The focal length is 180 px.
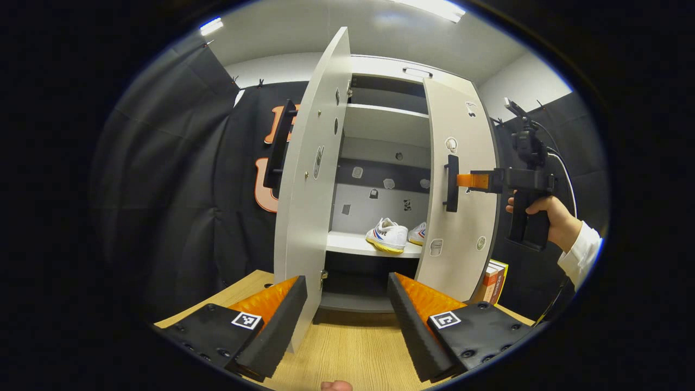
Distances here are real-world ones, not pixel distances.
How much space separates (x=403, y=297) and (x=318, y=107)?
247 millimetres

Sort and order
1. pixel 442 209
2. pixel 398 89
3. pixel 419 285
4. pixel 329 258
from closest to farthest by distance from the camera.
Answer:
pixel 419 285
pixel 442 209
pixel 398 89
pixel 329 258

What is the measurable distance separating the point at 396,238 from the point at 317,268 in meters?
0.189

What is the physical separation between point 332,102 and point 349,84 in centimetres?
25.7

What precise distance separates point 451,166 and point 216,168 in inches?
38.52

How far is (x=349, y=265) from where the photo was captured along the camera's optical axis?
2.212 ft

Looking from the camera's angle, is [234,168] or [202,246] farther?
[234,168]

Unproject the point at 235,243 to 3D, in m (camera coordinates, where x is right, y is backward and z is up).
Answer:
(-0.624, -0.804, -0.283)

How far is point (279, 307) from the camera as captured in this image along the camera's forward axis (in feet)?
0.275

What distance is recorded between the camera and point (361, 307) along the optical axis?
41.2 cm

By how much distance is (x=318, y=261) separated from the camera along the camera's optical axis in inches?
13.13

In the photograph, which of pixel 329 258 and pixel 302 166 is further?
pixel 329 258

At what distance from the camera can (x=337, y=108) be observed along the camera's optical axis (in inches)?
12.41

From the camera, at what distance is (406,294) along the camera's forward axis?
101mm

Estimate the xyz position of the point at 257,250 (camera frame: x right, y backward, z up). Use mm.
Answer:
(-517, -873, -335)

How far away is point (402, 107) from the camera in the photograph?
0.611m

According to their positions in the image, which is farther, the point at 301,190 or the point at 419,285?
the point at 301,190

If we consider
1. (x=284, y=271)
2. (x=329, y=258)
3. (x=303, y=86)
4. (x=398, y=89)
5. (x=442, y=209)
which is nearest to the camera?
(x=284, y=271)

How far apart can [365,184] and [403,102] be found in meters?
0.424

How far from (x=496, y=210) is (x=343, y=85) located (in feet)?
1.782

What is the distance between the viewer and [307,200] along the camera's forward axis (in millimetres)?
214

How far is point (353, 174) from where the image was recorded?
2.227ft

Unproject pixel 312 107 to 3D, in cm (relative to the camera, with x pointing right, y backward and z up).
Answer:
(-4.0, -17.5, 12.1)
